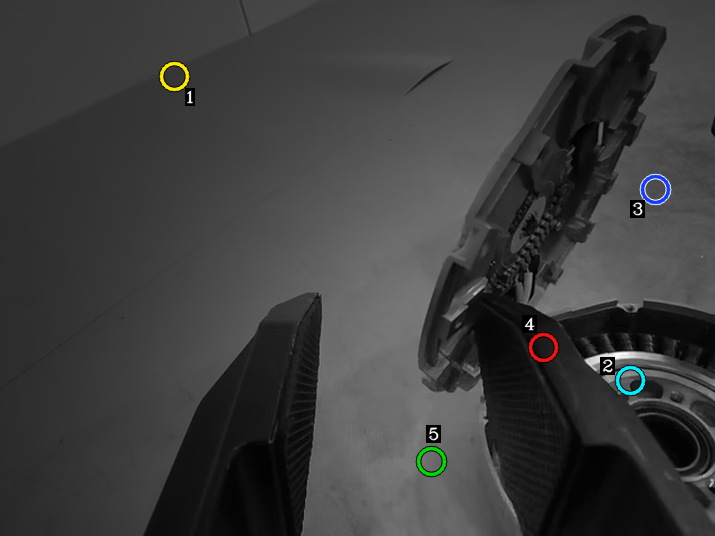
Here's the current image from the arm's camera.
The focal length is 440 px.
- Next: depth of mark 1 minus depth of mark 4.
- about 0.475 meters
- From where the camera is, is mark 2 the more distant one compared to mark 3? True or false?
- false
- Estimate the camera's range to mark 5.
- about 0.142 meters
